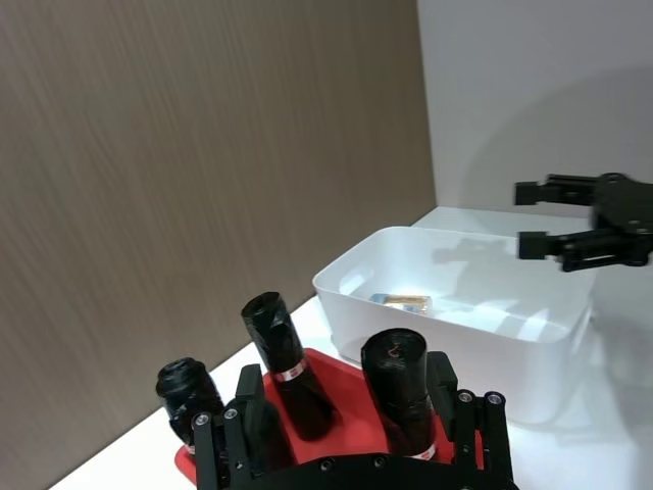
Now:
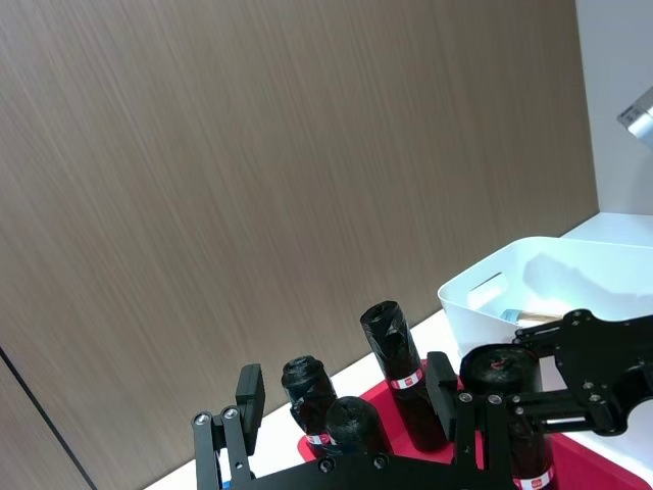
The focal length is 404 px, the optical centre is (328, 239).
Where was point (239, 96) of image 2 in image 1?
[86, 56]
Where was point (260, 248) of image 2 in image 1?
[115, 239]
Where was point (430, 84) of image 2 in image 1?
[300, 73]
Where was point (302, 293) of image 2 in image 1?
[166, 289]
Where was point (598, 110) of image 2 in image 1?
[438, 116]
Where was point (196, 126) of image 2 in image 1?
[25, 85]
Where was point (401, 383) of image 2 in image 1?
[286, 375]
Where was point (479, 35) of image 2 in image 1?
[344, 32]
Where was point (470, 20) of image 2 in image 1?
[337, 16]
